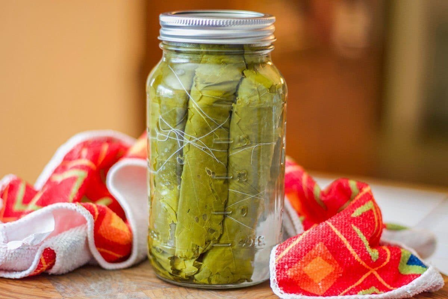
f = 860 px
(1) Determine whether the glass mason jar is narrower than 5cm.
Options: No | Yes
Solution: No
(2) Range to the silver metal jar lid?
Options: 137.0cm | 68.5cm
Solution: 68.5cm
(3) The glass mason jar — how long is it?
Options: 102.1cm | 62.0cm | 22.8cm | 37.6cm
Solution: 22.8cm
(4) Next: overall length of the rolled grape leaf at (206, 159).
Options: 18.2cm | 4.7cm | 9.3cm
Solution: 18.2cm
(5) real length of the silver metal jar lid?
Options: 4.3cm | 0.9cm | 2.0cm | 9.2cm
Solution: 9.2cm
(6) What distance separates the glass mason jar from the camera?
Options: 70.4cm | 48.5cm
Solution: 70.4cm
